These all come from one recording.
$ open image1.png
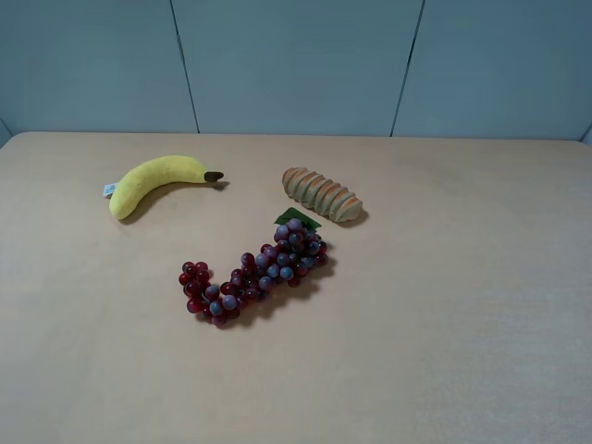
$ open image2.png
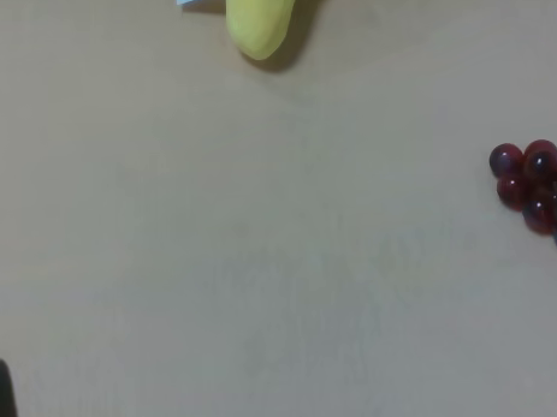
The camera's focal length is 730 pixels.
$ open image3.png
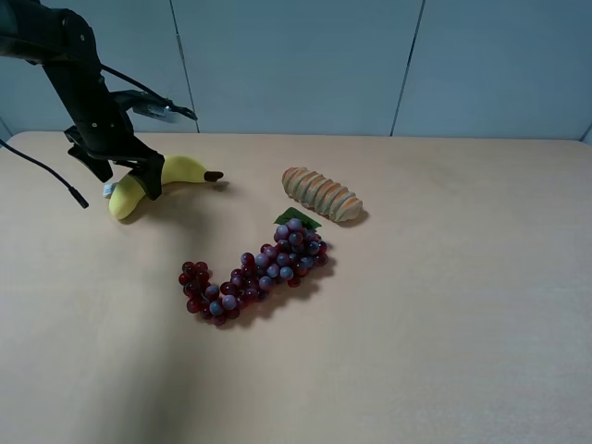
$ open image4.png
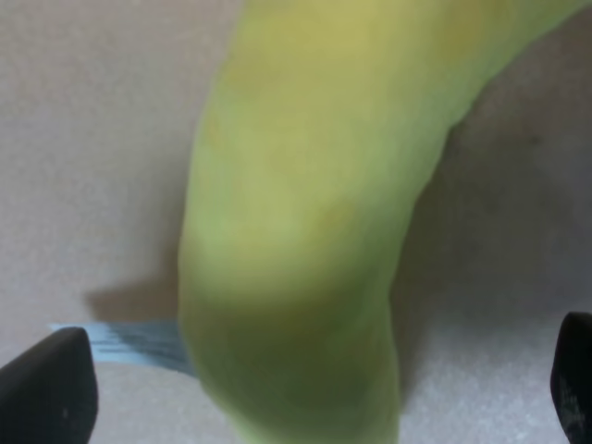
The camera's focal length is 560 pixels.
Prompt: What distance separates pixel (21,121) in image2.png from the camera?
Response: About 42.4 centimetres

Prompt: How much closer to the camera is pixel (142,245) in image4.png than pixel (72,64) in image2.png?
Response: 31.9 centimetres

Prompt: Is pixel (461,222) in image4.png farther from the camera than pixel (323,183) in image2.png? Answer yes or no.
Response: No

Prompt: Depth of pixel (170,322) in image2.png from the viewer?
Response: About 36.0 centimetres

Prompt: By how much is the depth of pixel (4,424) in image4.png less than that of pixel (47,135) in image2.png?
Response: 33.1 centimetres

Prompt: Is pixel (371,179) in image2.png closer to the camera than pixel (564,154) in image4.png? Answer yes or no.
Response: No

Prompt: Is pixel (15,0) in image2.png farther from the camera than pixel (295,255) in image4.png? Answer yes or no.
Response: Yes

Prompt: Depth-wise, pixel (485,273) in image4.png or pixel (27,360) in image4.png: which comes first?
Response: Pixel (27,360) in image4.png

